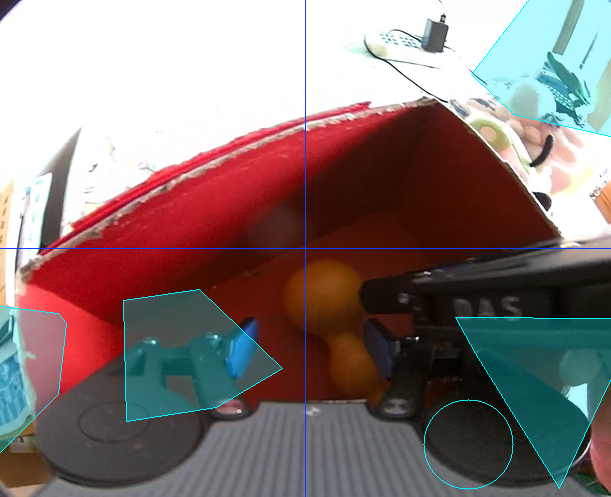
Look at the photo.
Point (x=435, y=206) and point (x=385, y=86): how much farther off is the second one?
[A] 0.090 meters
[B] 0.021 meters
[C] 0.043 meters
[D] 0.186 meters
D
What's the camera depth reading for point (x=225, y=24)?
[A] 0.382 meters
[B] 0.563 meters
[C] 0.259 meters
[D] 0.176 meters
A
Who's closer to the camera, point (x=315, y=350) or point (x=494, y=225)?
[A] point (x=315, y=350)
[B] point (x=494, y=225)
B
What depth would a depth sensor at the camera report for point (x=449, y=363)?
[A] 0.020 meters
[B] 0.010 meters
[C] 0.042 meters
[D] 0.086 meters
D
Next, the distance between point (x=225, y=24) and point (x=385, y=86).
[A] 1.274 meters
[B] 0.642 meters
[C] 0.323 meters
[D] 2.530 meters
C
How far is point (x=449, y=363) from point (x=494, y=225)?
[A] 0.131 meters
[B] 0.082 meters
A
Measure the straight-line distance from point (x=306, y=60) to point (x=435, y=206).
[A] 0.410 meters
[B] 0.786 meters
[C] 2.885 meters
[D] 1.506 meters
A
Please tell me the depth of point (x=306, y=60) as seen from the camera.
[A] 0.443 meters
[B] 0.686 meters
A
